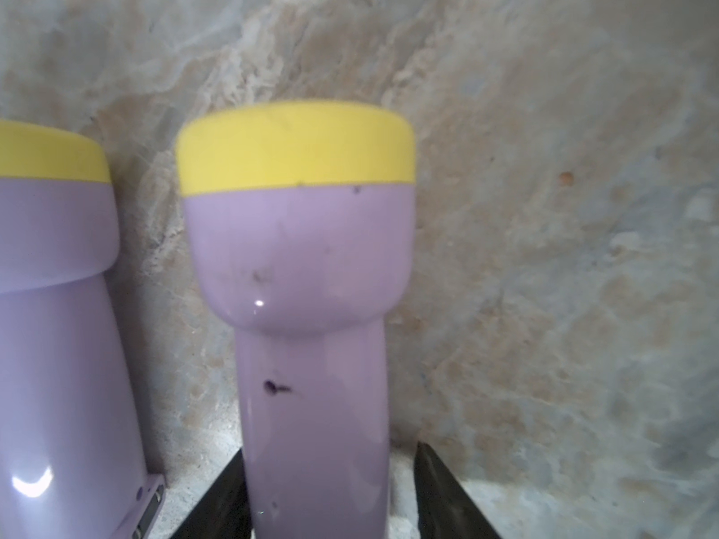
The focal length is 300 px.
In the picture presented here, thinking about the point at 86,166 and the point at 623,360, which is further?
the point at 623,360

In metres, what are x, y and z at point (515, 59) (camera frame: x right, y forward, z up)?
(0.039, 0.084, 0.049)

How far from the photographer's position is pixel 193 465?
0.109 meters

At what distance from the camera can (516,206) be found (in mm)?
89

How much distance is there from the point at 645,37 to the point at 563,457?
108 mm

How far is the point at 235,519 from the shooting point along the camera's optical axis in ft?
0.212

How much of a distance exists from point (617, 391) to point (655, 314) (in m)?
0.023

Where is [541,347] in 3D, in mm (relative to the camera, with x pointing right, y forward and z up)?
(53, 94, -22)

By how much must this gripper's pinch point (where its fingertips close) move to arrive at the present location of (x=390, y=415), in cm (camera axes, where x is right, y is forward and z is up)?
(1.9, 0.8, 1.0)

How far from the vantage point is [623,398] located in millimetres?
95

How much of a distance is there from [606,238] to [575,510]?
0.265ft

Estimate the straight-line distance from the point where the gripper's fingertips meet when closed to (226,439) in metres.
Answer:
0.044

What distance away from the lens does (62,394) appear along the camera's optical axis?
0.075 meters

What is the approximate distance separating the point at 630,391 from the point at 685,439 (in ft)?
0.068

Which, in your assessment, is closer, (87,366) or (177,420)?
(87,366)

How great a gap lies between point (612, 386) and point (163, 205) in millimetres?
149

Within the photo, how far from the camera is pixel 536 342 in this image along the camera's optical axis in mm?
94

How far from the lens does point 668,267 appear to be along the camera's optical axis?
0.294ft

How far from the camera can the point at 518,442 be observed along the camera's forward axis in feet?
0.324

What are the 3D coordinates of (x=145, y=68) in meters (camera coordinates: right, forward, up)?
(-0.066, 0.089, 0.057)

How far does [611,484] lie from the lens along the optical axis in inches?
3.88

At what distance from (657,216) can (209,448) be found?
15.6cm

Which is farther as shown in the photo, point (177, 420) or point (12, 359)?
point (177, 420)

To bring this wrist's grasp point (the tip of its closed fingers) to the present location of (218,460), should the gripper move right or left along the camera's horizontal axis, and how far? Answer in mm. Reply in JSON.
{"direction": "left", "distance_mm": 46}

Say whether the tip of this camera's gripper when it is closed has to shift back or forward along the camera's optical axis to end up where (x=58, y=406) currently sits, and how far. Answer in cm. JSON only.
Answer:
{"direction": "back", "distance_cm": 1.7}
